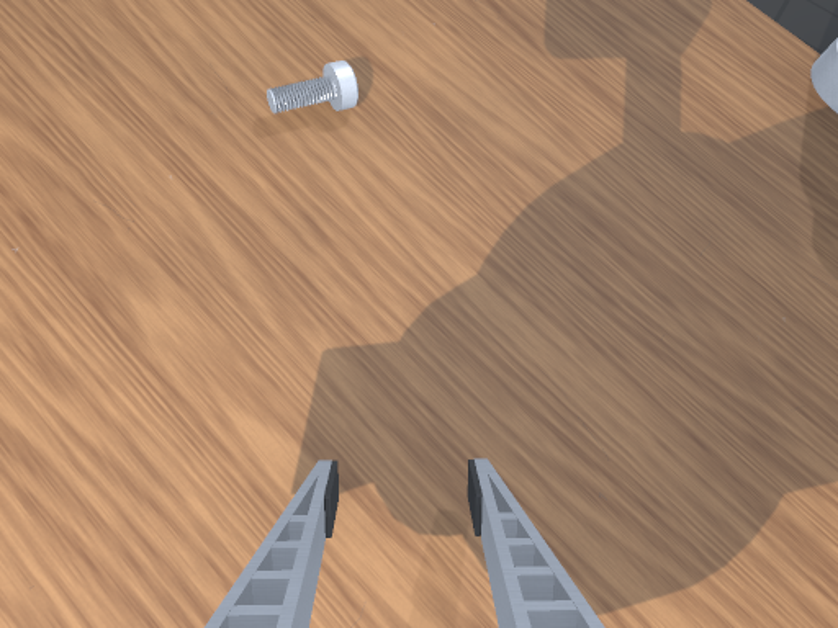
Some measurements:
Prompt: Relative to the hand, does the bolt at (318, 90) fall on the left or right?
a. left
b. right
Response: a

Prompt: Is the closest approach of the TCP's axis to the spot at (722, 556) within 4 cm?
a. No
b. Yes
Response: a

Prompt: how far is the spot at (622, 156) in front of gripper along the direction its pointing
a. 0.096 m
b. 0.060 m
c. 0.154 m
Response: a

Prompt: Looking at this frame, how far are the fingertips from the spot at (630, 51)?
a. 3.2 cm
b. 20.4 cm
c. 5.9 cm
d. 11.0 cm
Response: b

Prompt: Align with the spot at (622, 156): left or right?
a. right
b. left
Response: a

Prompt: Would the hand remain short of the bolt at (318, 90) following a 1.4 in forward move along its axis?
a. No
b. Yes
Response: b

